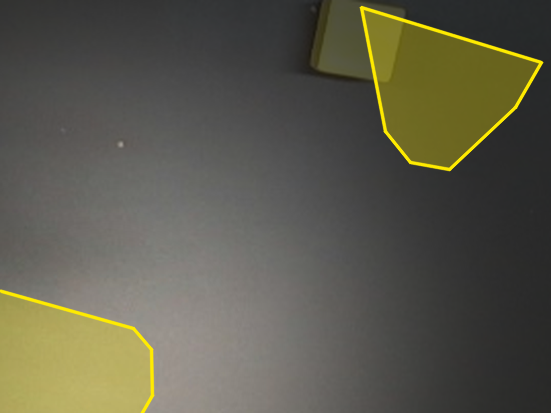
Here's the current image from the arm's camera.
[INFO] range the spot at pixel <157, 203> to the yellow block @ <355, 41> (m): 0.19
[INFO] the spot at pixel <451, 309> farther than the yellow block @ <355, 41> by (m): 0.09
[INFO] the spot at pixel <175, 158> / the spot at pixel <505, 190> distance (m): 0.25
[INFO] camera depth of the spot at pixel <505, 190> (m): 0.63
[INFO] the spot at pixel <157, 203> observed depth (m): 0.61
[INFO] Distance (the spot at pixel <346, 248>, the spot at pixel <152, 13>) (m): 0.23
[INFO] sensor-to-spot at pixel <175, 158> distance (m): 0.60
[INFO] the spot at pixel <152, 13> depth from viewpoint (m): 0.58
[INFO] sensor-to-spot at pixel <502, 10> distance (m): 0.60
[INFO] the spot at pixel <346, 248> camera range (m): 0.63
